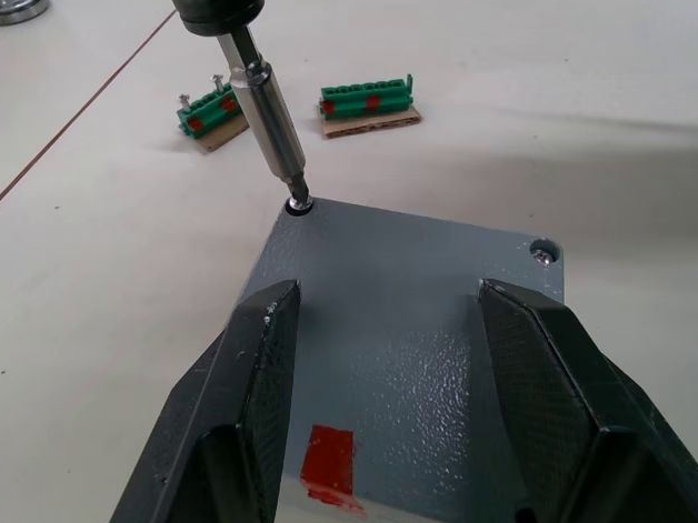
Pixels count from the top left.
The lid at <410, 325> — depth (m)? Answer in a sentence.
It's 0.102 m away.

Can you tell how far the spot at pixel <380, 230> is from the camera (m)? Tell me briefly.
Roughly 0.117 m.

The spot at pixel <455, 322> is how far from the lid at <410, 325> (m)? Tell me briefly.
About 0.010 m.

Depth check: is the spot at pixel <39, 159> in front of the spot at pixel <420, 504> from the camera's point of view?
No

